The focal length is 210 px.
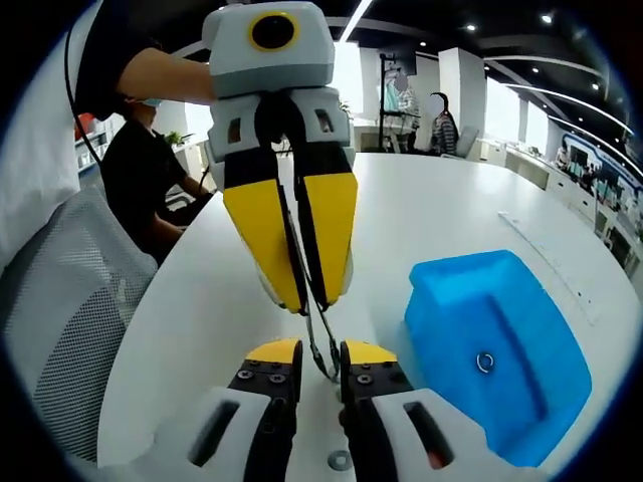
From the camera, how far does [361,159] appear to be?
592mm

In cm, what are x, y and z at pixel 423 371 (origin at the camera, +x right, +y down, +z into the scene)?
(7.2, 9.0, 12.0)

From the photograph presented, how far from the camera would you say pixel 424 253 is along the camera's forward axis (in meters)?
0.23

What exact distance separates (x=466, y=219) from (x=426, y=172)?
0.26m

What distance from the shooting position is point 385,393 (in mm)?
63

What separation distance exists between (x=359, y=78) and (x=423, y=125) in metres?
1.53

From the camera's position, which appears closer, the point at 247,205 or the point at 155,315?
the point at 247,205

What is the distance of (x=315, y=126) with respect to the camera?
93mm

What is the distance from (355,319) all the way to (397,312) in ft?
0.12

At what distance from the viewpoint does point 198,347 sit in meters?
0.14

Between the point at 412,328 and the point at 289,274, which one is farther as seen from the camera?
the point at 412,328

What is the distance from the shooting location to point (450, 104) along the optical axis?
9.388 ft

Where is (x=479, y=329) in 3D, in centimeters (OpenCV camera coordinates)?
(13.6, 7.3, 13.7)

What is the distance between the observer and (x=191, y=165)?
8.777ft

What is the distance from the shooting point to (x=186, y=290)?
0.19 metres

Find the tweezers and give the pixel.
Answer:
(318, 341)

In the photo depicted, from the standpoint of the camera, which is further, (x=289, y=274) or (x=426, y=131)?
(x=426, y=131)

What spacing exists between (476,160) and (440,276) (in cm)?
451.1
